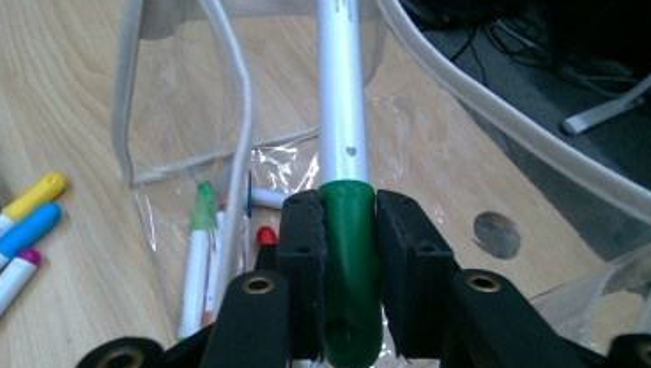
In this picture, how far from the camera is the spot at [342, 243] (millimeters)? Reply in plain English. In this image, the depth of the spot at [342, 243] is roughly 107 millimeters.
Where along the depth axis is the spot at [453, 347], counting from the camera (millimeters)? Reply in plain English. From the lens, the spot at [453, 347] is about 75 millimeters away.
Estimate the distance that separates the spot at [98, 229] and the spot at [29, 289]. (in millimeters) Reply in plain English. Measured point to point, the spot at [98, 229] and the spot at [29, 289] are 59 millimeters apart.
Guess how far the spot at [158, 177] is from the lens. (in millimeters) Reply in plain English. From the look of it, the spot at [158, 177] is 320 millimeters from the camera.
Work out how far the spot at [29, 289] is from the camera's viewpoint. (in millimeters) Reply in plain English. The depth of the spot at [29, 289] is 260 millimeters.
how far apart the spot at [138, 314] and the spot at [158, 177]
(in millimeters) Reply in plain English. The straight-line distance between the spot at [138, 314] and the spot at [158, 177] is 112 millimeters.
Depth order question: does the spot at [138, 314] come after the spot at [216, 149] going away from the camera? No
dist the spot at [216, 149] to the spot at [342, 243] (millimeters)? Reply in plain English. Straight-line distance, the spot at [216, 149] to the spot at [342, 243]: 271 millimeters.
